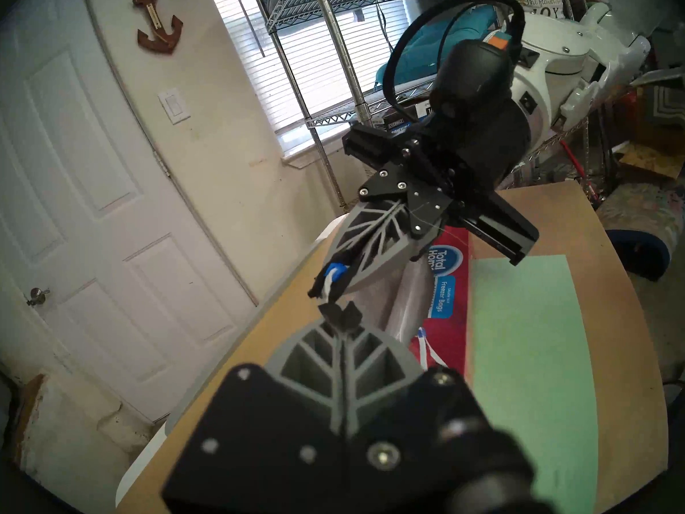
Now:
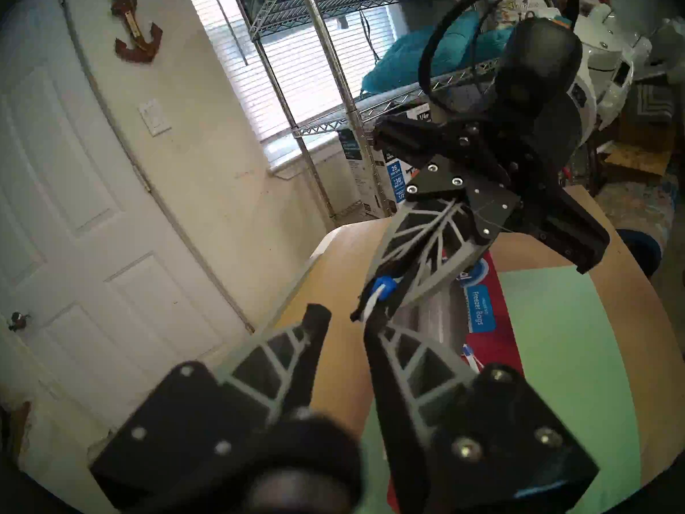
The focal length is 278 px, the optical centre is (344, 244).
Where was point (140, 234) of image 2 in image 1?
[159, 217]
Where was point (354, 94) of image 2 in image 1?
[367, 87]
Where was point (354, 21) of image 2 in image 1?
[371, 14]
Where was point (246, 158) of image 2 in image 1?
[261, 147]
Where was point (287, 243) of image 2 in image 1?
[298, 230]
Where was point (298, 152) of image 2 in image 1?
[311, 142]
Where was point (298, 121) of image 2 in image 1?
[312, 112]
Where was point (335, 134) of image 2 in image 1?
[347, 126]
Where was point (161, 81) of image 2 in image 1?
[181, 71]
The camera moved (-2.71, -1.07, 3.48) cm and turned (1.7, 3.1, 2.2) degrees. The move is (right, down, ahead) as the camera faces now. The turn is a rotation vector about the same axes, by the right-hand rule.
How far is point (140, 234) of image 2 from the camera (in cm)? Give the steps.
In image 1: (159, 217)
Lens distortion: too large to triangulate
Estimated depth ≈ 92.8 cm
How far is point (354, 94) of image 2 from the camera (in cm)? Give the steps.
In image 1: (367, 87)
Lens distortion: small
With the camera's turn undone = (367, 87) rotated by (-1.7, -3.1, -2.2) degrees = (346, 98)
Parallax in x = 346 − 354 = -8 px, too small to triangulate
Estimated depth ≈ 124.1 cm
